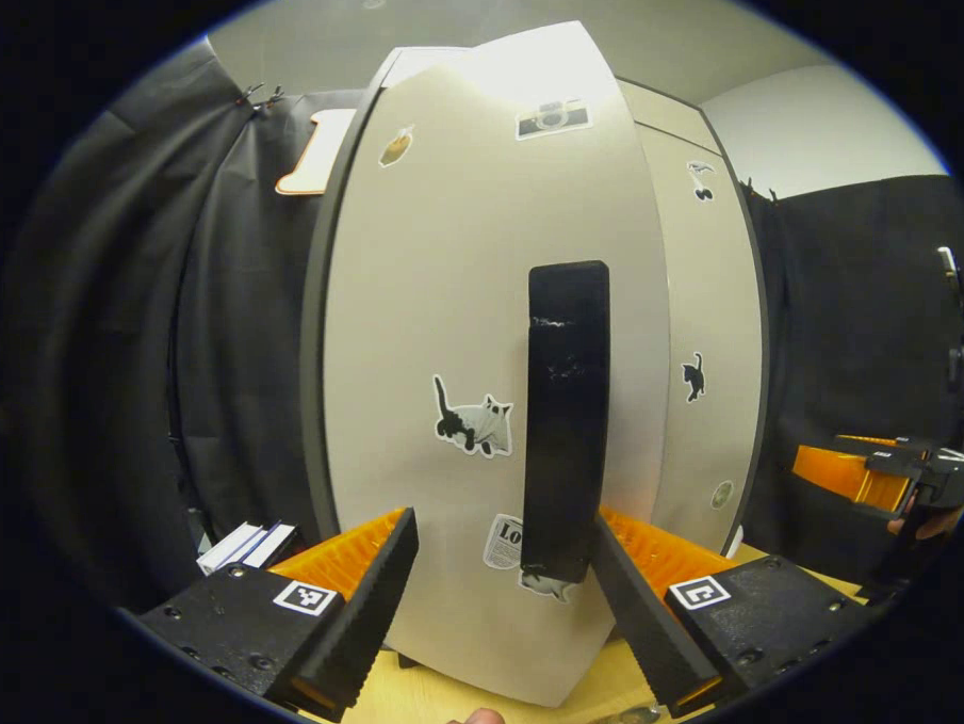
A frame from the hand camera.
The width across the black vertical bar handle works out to 30 mm.
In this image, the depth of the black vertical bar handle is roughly 120 mm.
